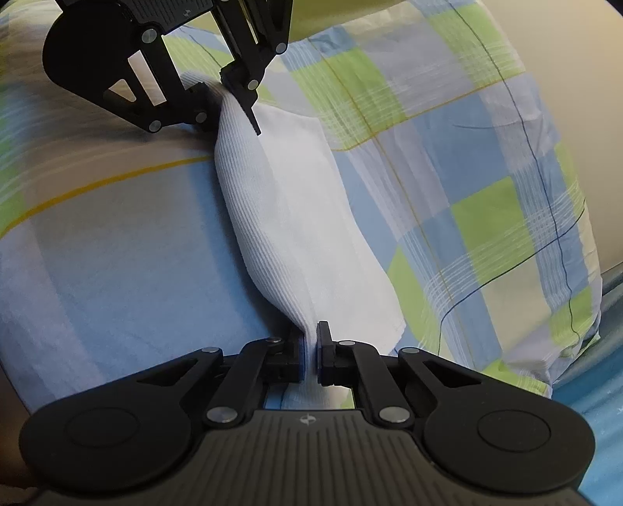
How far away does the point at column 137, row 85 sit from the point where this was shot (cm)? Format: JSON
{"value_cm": 9.7}
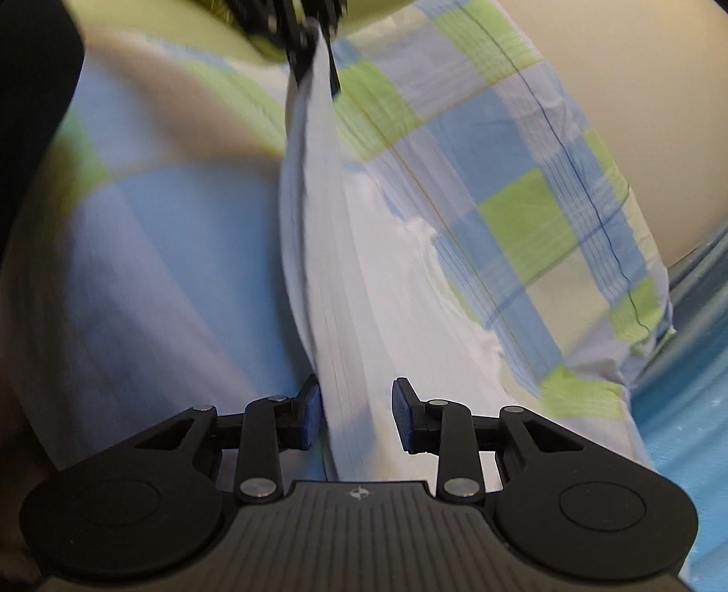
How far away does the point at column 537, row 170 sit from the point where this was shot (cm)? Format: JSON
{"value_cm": 52.9}
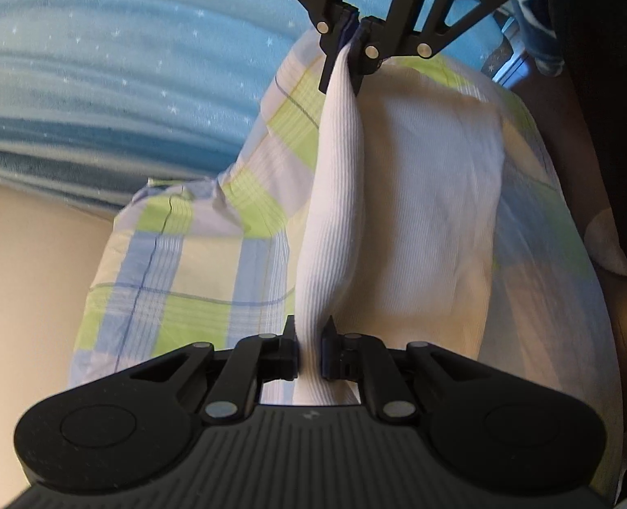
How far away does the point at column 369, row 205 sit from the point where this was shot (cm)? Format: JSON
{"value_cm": 16.4}
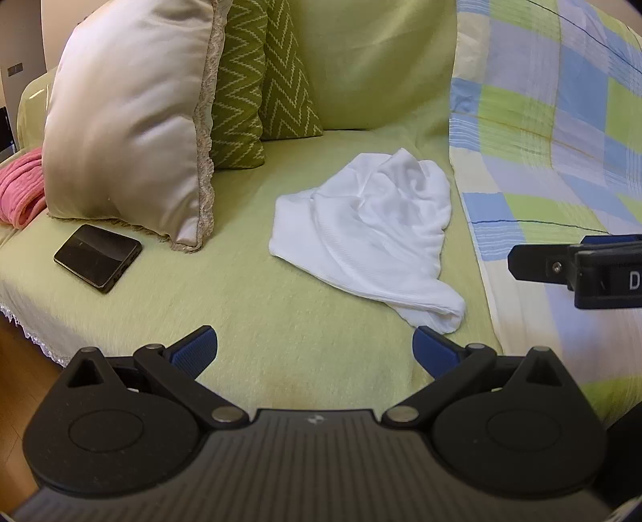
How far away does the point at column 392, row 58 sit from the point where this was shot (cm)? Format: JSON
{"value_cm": 49.9}
